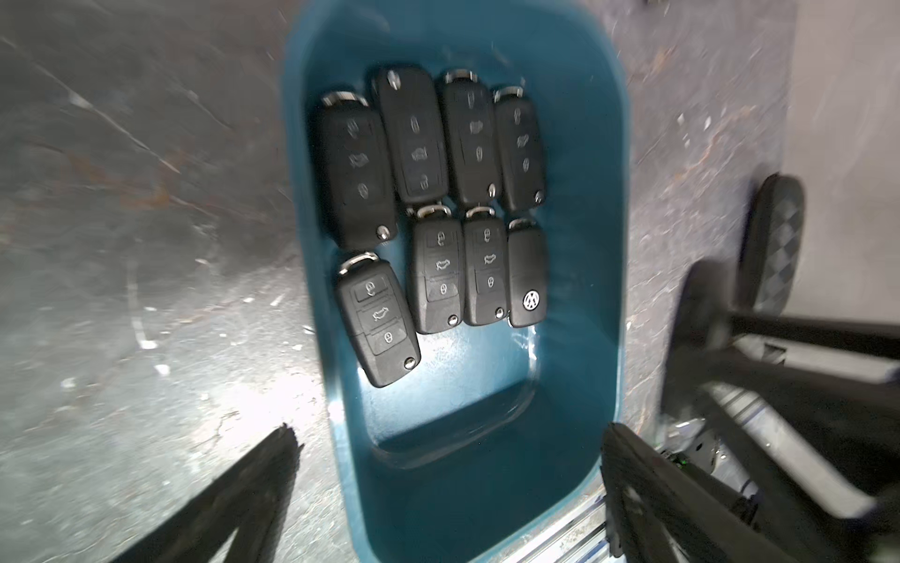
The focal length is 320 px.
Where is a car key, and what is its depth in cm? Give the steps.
Pixel: (483, 229)
Edge pixels: (484, 207), (486, 323)
Apparent size = √((486 - 484)² + (323 - 207)²) = 116 px
Physical size ≈ 6.8 cm
Distance from the camera = focal length × physical size / apparent size = 320 × 6.8 / 116 = 18.8 cm
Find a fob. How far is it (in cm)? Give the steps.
Pixel: (376, 315)
Edge pixels: (353, 257), (400, 377)
Apparent size = √((400 - 353)² + (377 - 257)²) = 129 px
Physical size ≈ 6.8 cm
Distance from the camera = focal length × physical size / apparent size = 320 × 6.8 / 129 = 16.9 cm
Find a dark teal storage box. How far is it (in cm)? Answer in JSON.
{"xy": [467, 448], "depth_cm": 21.3}
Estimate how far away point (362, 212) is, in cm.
15.4
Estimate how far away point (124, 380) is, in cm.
13.8
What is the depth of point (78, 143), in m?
0.122
